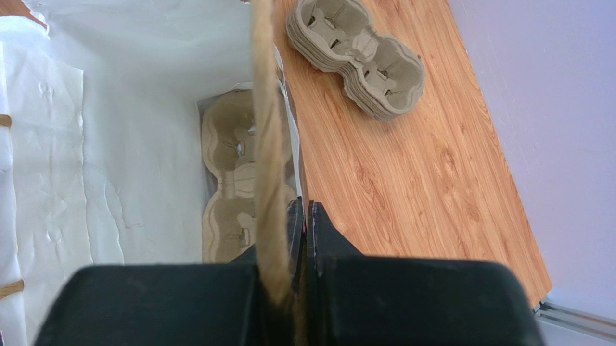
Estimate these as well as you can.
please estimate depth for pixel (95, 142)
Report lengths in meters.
0.344 meters.
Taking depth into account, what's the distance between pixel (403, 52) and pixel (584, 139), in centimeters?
35.0 centimeters.
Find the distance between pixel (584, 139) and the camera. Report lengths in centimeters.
51.0 centimeters.
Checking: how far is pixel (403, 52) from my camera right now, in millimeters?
448 millimeters.
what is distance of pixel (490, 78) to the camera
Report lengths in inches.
23.6 inches.
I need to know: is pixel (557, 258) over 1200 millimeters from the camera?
No.
